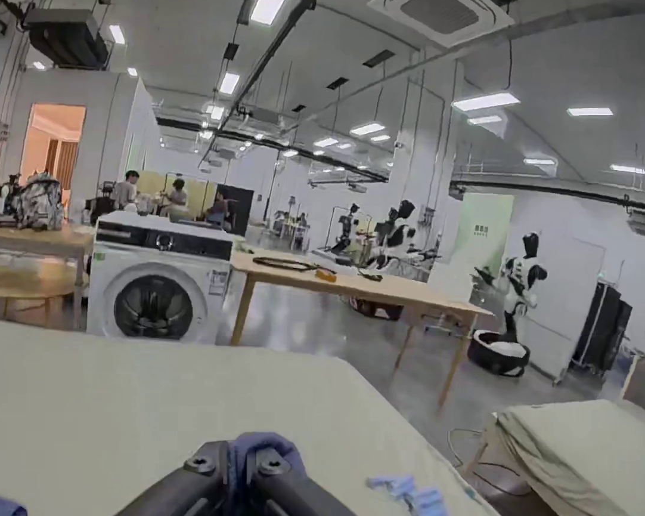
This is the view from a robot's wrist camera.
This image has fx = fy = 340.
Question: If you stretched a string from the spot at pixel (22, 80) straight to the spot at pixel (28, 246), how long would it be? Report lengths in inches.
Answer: 232.7in

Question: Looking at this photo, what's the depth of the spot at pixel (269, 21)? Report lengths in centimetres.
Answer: 364.7cm

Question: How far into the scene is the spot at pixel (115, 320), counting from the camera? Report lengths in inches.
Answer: 48.5in

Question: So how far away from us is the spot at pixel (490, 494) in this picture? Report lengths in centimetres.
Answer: 137.9cm

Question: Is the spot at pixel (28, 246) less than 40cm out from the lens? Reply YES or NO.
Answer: NO

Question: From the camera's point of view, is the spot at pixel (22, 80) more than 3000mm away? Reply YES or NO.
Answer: YES

